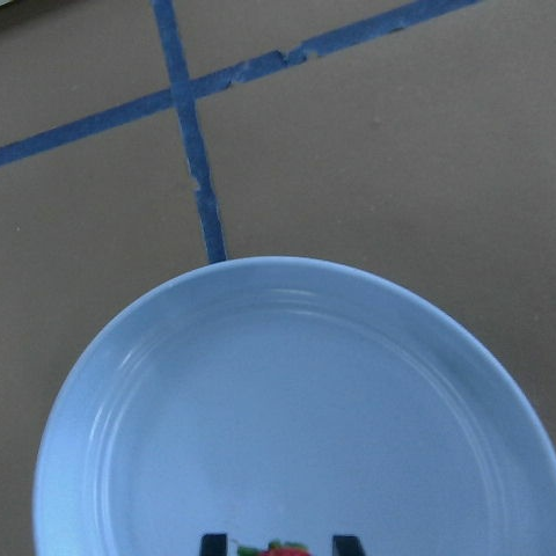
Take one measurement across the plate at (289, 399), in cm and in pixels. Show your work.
Real size: about 18.3 cm
Opposite edges: (55, 406), (529, 406)
Size in pixels = 529 - 55 = 474 px
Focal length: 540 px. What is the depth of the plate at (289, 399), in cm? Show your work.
Distance from the camera = focal length * real size / size in pixels = 540 * 18.3 / 474 = 20.8 cm
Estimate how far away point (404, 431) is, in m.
0.203
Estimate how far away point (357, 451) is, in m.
0.207
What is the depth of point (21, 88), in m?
0.260
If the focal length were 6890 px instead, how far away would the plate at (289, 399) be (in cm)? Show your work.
Distance from the camera = focal length * real size / size in pixels = 6890 * 18.3 / 474 = 266.0 cm
